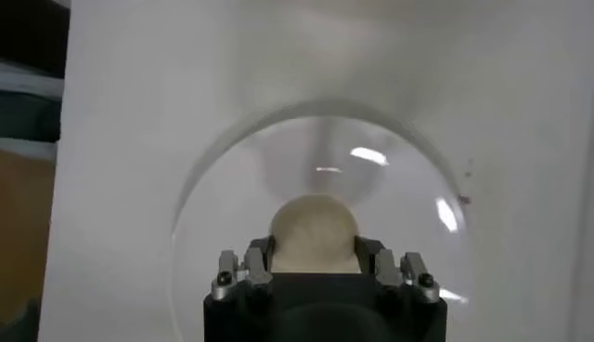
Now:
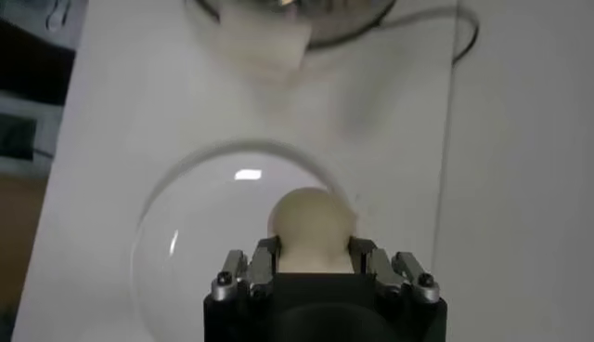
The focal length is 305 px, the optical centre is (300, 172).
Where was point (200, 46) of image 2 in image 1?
out of view
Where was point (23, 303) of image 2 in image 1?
[43, 318]
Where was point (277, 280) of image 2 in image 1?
on the gripper
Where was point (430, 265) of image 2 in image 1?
[561, 267]
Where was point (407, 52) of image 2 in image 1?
out of view
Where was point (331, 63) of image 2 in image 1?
out of view
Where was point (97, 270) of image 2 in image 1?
[127, 278]
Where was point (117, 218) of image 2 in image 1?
[146, 212]
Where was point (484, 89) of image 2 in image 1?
out of view
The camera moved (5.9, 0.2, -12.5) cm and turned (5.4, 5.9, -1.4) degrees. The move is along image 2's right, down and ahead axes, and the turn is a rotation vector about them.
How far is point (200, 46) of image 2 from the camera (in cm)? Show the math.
Match in image 1: out of view, so can't triangulate
Depth ≈ 46.2 cm
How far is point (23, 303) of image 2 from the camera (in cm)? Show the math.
Match in image 1: (43, 318)
Lens distortion: small
Corrected for the turn = (43, 318) rotated by (-5.4, -5.9, 1.4) degrees = (-38, 365)
Parallax in y = 365 - 303 = 62 px
Pixels from centre = 365 - 172 = 193 px
Depth = (focal length · move down - pixels from centre · move ahead) / parallax = (305 · 0.2 - 193 · (-12.5)) / 62 = (61 - (-2412.5)) / 62 = 2473.5 / 62 = 39.9 cm
